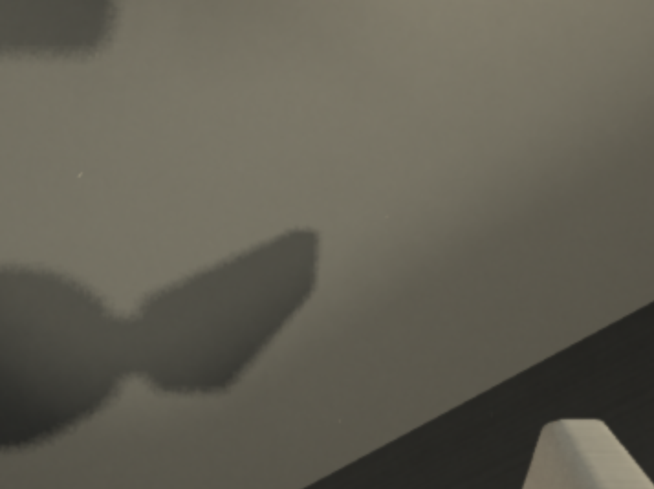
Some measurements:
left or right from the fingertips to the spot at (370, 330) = right
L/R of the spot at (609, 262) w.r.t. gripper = right
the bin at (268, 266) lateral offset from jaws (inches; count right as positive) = 0.1
